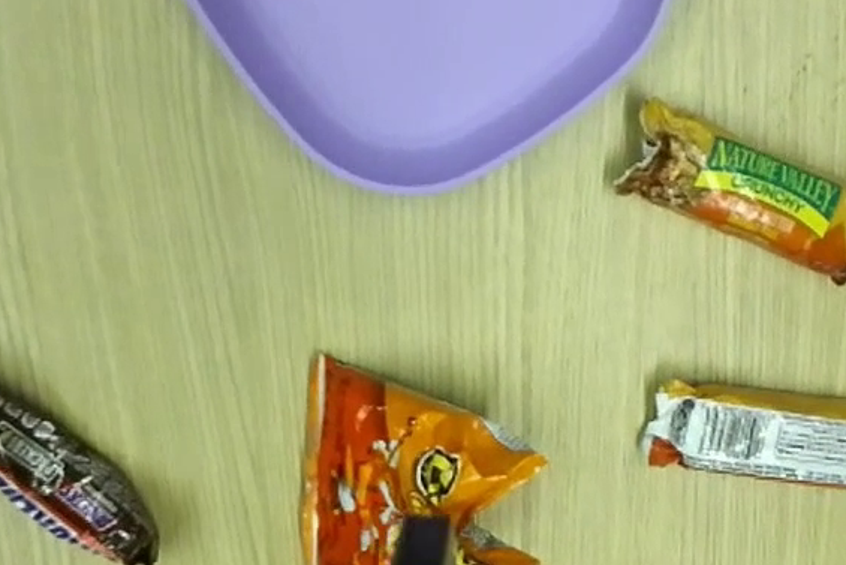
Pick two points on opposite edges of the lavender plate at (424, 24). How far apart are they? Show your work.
True span ≈ 17.3 cm
Edge pixels: (220, 47), (644, 47)
Apparent span = 644 − 220 = 424 px
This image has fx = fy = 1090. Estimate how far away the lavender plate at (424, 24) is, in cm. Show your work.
Depth = focal length × true span ÷ apparent span = 1090 × 17.3 ÷ 424 = 44.5 cm
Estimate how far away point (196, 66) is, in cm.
46.5
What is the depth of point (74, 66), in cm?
45.9
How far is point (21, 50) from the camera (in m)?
0.45
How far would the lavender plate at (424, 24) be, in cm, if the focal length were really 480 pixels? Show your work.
Depth = focal length × true span ÷ apparent span = 480 × 17.3 ÷ 424 = 19.6 cm
